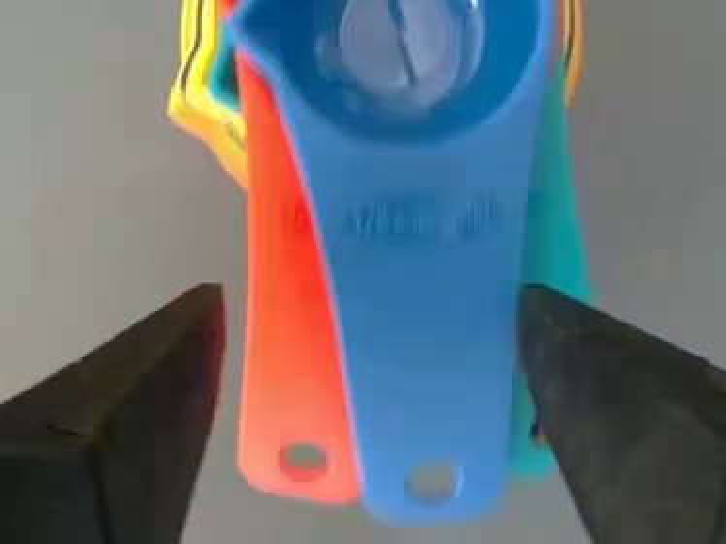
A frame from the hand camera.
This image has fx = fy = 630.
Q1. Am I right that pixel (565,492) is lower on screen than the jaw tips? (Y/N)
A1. Y

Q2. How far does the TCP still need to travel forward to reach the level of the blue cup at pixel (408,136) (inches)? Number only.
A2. 0.4

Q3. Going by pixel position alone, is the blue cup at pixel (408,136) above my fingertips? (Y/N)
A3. Y

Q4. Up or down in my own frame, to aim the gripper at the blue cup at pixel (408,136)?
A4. up

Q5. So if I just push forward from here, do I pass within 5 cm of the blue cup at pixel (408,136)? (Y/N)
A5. Y

